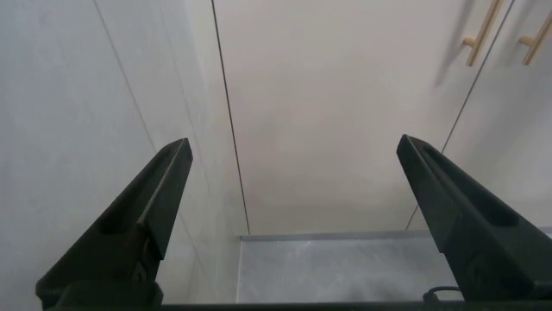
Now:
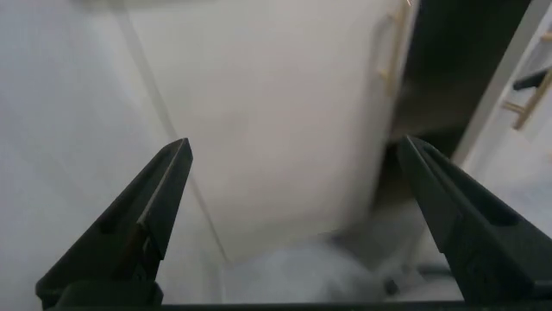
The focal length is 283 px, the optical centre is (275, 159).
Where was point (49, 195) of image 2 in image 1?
[85, 56]
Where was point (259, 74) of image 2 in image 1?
[327, 20]
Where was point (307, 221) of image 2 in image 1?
[344, 213]
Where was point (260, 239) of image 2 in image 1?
[290, 223]
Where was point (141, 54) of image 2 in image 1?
out of view
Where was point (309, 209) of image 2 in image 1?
[348, 199]
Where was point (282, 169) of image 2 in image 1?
[329, 143]
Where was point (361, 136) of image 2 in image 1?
[426, 122]
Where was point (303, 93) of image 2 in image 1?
[370, 53]
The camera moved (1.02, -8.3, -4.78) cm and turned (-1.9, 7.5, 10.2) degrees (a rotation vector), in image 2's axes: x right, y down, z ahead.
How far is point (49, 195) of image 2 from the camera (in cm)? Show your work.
Same point in image 1: (85, 56)
Lens distortion: small
Without the rotation = (85, 56) rotated by (1.9, -7.5, -10.2) degrees = (4, 77)
Disparity in y = 77 − 195 = -118 px
Pixels from centre = 77 − 159 = -82 px
Depth = (focal length × move down − pixels from centre × move ahead) / disparity = (283 × (-8.3) − (-82) × (-4.78)) / (-118) = (-2348.9 − 391.96) / (-118) = -2740.86 / (-118) = 23.2 cm
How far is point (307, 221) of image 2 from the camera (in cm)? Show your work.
Same point in image 1: (344, 213)
Lens distortion: small
Without the rotation = (344, 213) rotated by (1.9, -7.5, -10.2) degrees = (313, 193)
Disparity in y = 193 − 221 = -28 px
Pixels from centre = 193 − 159 = 34 px
Depth = (focal length × move down − pixels from centre × move ahead) / disparity = (283 × (-8.3) − 34 × (-4.78)) / (-28) = (-2348.9 − (-162.52)) / (-28) = -2186.38 / (-28) = 78.1 cm
